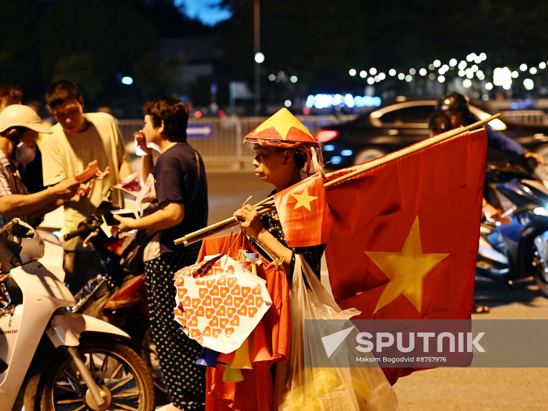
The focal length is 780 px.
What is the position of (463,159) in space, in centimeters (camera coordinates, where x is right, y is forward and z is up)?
(86, 352, 21)

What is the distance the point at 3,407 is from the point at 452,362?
225 cm

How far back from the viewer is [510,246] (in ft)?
23.1

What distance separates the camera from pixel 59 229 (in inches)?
237

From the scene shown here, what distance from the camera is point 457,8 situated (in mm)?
56866

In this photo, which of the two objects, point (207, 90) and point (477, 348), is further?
point (207, 90)

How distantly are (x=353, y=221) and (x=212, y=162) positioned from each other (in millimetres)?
16690

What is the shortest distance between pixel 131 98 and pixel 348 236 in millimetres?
69173

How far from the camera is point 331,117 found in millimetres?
22328

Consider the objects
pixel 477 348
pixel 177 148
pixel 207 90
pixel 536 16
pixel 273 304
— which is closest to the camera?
pixel 273 304

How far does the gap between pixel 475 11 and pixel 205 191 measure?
53.0 metres

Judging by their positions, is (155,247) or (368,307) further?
(155,247)

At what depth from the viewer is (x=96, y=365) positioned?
4346 mm

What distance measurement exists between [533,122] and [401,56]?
43.6 meters

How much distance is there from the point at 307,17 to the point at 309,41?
6.15 ft

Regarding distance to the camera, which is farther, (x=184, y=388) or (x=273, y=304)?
(x=184, y=388)

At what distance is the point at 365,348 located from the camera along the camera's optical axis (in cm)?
336

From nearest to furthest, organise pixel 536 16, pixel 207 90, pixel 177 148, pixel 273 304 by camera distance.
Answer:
pixel 273 304 → pixel 177 148 → pixel 536 16 → pixel 207 90

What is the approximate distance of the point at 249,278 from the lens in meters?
3.09

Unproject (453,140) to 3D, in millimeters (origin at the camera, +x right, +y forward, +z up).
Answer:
(802, 3488, 289)

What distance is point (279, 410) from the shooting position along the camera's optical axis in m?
3.16

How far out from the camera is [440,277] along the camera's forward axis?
350 cm

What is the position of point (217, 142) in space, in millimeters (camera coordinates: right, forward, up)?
(-1420, 19766, 1588)
